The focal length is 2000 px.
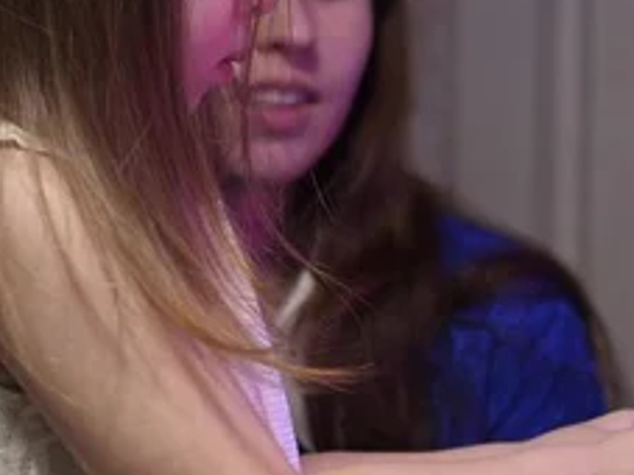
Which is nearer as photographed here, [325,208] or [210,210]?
[210,210]

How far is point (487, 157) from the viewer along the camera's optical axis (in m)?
1.94

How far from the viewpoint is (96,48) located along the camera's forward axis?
0.84 metres

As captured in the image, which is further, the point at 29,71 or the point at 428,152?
the point at 428,152

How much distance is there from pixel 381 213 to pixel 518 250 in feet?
0.34

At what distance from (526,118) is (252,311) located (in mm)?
1085

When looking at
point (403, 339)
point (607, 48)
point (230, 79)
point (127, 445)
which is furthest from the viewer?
point (607, 48)

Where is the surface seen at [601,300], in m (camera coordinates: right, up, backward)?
(0.27, -0.06, -1.90)

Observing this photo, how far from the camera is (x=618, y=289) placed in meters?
1.90

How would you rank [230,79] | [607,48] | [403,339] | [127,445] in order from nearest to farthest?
[127,445]
[230,79]
[403,339]
[607,48]

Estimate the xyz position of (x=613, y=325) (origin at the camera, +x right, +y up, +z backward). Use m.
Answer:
(0.28, -0.08, -1.90)

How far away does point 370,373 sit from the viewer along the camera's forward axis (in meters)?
1.26

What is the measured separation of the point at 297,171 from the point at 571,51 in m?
0.64

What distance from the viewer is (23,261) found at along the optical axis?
80 cm

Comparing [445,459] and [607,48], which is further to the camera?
[607,48]

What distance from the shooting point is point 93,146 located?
32.6 inches

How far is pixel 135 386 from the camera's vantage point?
0.79m

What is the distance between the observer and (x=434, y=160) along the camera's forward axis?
1.96m

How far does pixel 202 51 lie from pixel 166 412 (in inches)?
6.7

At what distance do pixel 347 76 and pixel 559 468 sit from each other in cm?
57

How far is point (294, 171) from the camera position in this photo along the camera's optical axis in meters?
1.30

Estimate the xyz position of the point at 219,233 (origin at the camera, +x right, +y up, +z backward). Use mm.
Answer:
(-42, 2, -868)

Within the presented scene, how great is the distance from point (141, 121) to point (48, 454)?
0.15 meters
